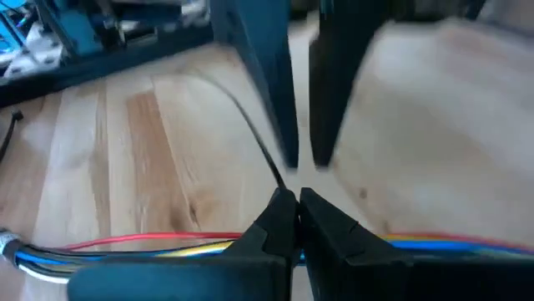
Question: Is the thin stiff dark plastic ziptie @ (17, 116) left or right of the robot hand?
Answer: left

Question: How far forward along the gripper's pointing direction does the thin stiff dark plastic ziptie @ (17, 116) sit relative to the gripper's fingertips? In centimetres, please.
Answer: ~15.1 cm

